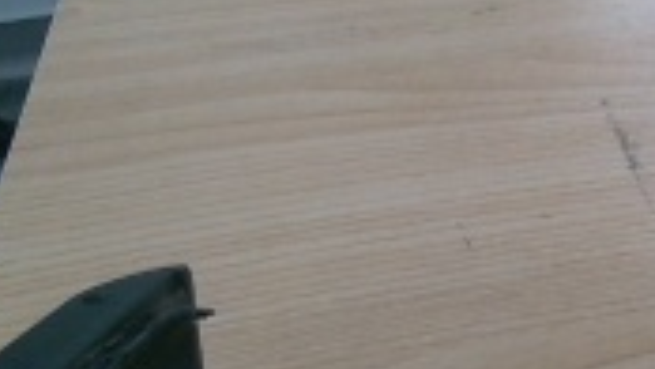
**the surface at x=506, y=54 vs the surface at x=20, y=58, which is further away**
the surface at x=20, y=58

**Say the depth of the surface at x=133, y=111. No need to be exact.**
13 inches

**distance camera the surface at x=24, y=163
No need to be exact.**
12 inches

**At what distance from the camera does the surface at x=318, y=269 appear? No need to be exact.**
10 inches

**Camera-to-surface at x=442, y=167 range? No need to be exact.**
11 inches

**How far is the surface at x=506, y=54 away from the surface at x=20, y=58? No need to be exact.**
58 inches

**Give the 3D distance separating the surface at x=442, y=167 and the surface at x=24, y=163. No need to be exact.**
6 inches

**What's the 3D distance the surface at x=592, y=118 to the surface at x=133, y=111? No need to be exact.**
7 inches

